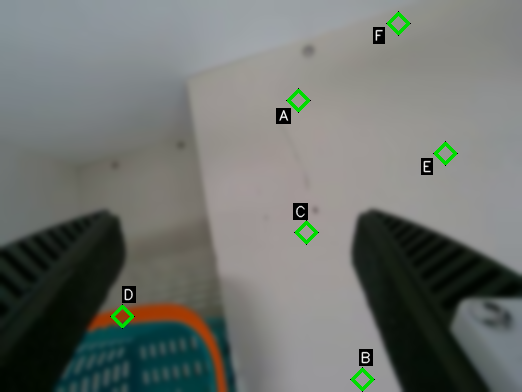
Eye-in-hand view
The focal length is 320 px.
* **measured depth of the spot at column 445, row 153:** 13.8 inches
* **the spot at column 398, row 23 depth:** 15.7 inches
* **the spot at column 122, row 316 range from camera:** 13.4 inches
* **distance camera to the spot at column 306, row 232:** 14.3 inches
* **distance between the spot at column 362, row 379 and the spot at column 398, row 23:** 16.4 inches
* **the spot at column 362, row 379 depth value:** 12.5 inches
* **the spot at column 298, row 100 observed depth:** 16.0 inches
